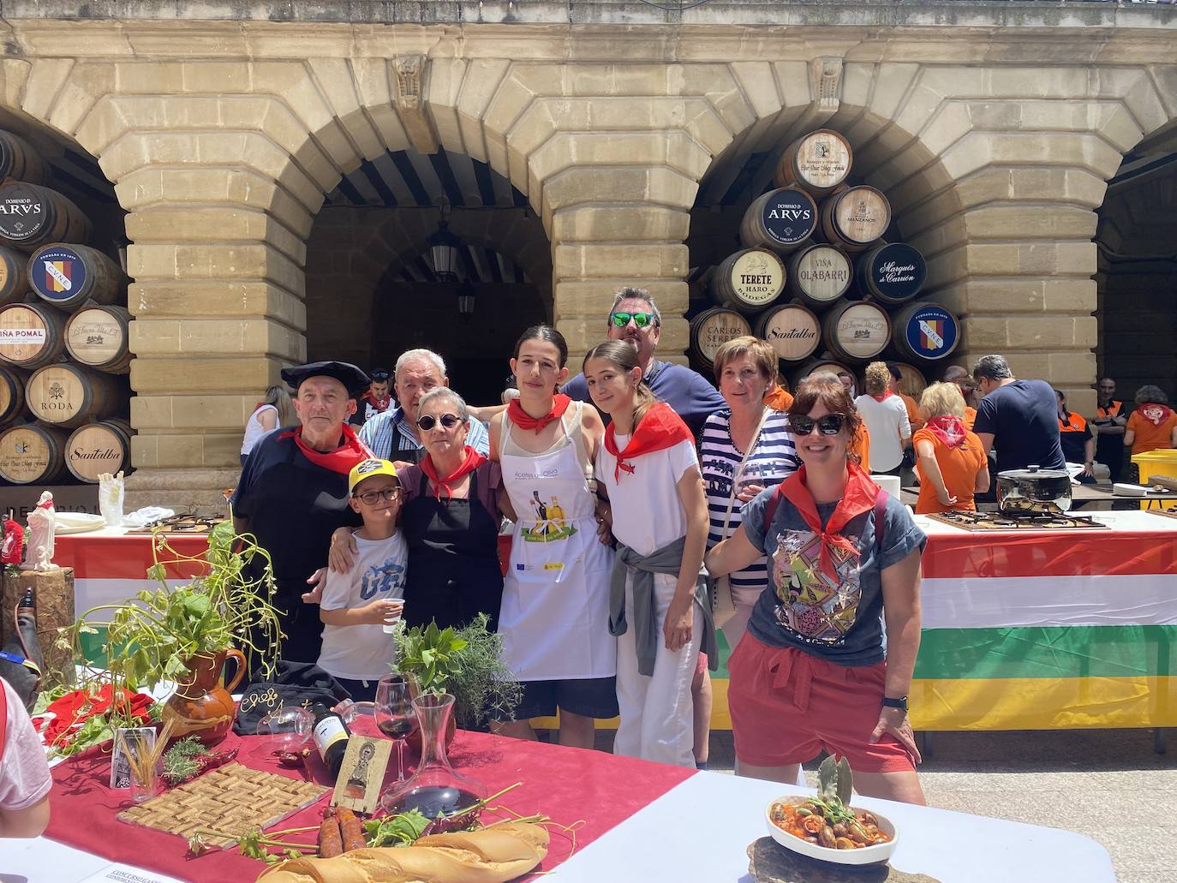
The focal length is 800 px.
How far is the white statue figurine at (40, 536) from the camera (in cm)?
386.3
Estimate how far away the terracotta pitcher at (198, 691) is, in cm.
194.0
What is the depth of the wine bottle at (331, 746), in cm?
192.3
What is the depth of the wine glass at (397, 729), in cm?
179.7
